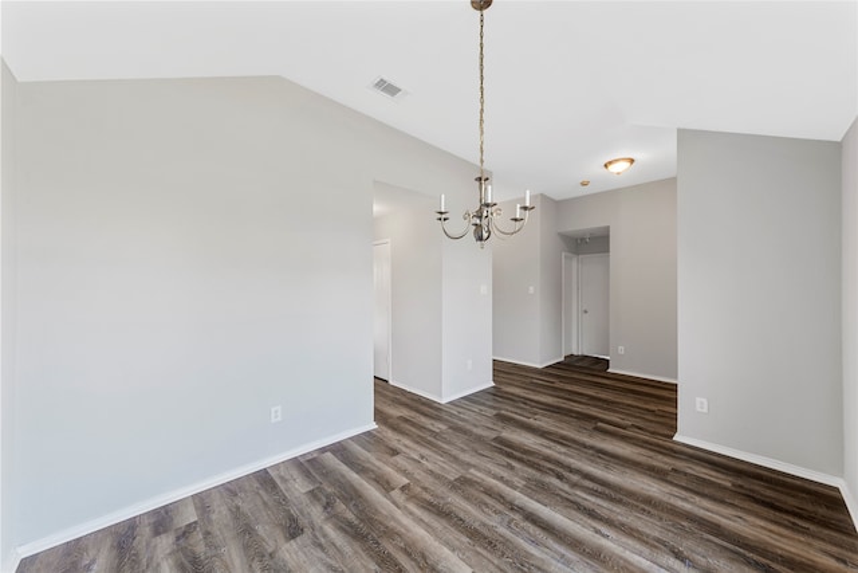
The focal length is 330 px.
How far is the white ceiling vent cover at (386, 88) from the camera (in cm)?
257.8
